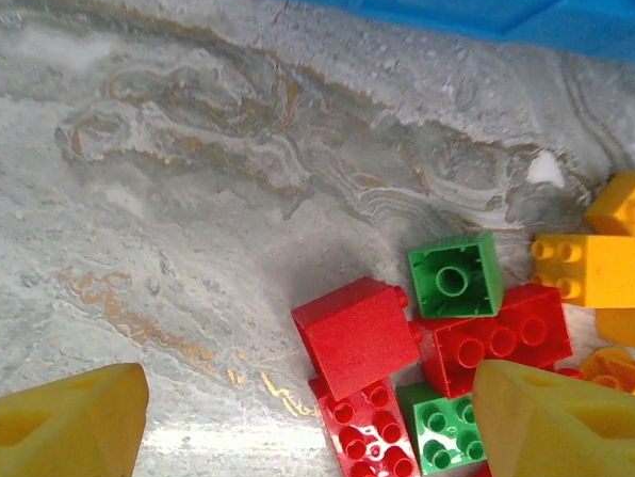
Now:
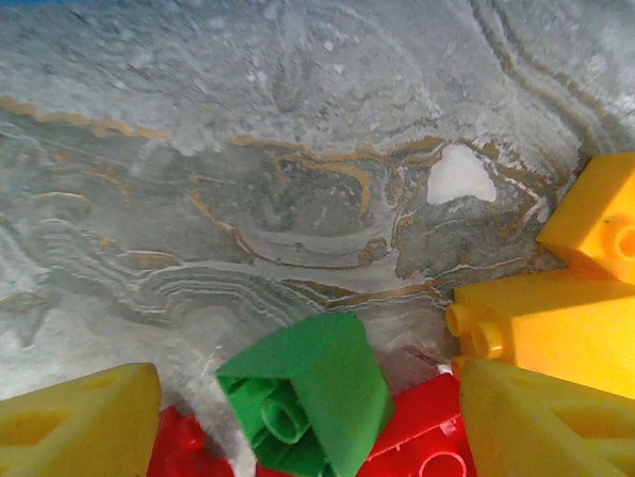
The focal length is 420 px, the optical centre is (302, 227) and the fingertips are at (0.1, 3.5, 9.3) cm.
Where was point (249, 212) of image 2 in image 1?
[431, 165]
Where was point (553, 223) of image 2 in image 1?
[594, 206]
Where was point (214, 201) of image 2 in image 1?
[413, 153]
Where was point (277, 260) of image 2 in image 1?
[441, 197]
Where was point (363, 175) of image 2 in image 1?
[495, 157]
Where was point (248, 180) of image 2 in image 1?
[434, 146]
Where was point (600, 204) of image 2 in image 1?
[626, 192]
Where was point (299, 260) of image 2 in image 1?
[453, 199]
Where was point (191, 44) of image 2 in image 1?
[416, 62]
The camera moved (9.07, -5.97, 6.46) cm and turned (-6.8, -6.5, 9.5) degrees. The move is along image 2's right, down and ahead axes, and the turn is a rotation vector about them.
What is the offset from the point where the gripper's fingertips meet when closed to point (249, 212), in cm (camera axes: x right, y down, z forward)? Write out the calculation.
Match in image 1: (431, 165)
Lens distortion: small
Corrected for the turn = (431, 165) rotated by (6.8, 6.5, -9.5) degrees = (472, 83)
Disparity in x = 472 − 249 = 223 px
Pixels from centre = 472 − 302 = 170 px
Depth = (focal length × move right − pixels from centre × move ahead) ÷ disparity = (420 × 9.07 − 170 × 6.46) ÷ 223 = (3809.4 − 1098.2) ÷ 223 = 2711.2 ÷ 223 = 12.2 cm
Right of the camera = (x − centre x) × depth ÷ focal length = (249 − 302) × 12.2 ÷ 420 = -1.5 cm
Down from the camera = (y − centre y) × depth ÷ focal length = (212 − 227) × 12.2 ÷ 420 = -0.4 cm
From the fingertips = (right, down, depth) − fingertips = (-1.5, -0.4, 12.2) − (0.1, 3.5, 9.3) = (-1.6, -3.9, 2.9) cm
Between the fingers? no
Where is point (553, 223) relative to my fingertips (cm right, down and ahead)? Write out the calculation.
Match in image 1: (594, 206)
Lens distortion: small
Corrected for the turn = (594, 206) rotated by (6.8, 6.5, -9.5) degrees = (665, 93)
Disparity in y = 93 − 223 = -130 px
Pixels from centre = 93 − 227 = -134 px
Depth = (focal length × move down − pixels from centre × move ahead) ÷ disparity = (420 × (-5.97) − (-134) × 6.46) ÷ (-130) = (-2507.4 − (-865.64)) ÷ (-130) = -1641.76 ÷ (-130) = 12.6 cm
Right of the camera = (x − centre x) × depth ÷ focal length = (553 − 302) × 12.6 ÷ 420 = 7.5 cm
Down from the camera = (y − centre y) × depth ÷ focal length = (223 − 227) × 12.6 ÷ 420 = -0.1 cm
From the fingertips = (right, down, depth) − fingertips = (7.5, -0.1, 12.6) − (0.1, 3.5, 9.3) = (7.4, -3.6, 3.3) cm
Between the fingers? no
